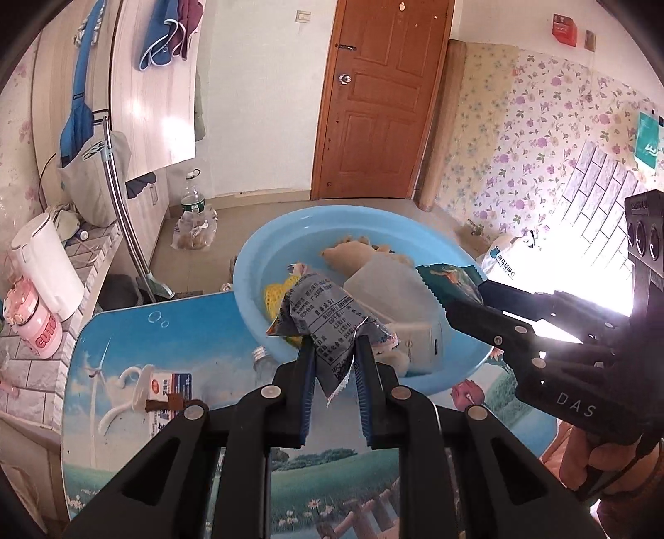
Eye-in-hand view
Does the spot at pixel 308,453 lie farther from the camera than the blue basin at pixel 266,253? no
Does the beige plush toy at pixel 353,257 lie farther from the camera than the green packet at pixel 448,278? yes
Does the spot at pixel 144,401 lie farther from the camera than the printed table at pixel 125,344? no
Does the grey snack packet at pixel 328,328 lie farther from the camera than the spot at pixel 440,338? no
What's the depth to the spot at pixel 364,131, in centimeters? 153.3 centimeters
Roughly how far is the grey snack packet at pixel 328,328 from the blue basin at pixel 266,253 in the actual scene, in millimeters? 156 millimeters
